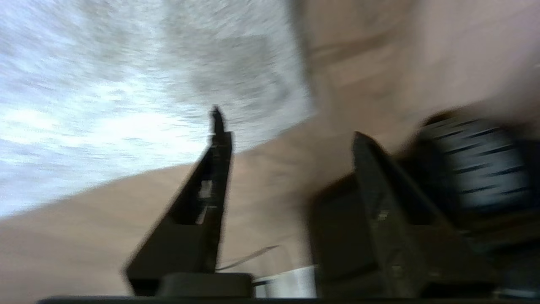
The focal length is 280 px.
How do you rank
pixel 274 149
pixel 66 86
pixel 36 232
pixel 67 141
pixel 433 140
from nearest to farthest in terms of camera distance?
pixel 66 86 < pixel 67 141 < pixel 433 140 < pixel 274 149 < pixel 36 232

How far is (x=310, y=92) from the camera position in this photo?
30.7cm

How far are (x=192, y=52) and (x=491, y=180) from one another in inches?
13.25

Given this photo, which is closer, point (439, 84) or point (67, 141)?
point (67, 141)

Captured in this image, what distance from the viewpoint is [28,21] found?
6.88 inches

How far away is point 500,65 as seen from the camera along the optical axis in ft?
1.119

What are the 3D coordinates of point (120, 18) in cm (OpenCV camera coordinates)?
(-10.2, -9.5, 18.4)

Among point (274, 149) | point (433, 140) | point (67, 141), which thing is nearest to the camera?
point (67, 141)

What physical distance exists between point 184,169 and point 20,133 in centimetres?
17.7

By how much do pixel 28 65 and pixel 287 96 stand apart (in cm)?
21.3

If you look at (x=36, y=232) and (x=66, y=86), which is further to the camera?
(x=36, y=232)

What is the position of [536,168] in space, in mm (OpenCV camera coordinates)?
(296, 11, 300)

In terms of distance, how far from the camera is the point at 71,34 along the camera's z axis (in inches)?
7.34

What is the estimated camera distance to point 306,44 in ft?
0.824

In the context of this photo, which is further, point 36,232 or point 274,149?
point 36,232

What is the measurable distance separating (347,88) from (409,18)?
0.091 m

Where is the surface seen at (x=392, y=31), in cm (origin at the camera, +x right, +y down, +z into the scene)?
(11.8, -12.2, 25.9)

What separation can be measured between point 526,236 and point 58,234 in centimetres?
65.7

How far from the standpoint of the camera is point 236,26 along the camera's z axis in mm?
205

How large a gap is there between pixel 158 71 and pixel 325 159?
301 mm

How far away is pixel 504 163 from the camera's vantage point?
29.8cm

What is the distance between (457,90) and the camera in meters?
0.364

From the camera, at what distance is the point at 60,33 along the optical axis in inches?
7.25
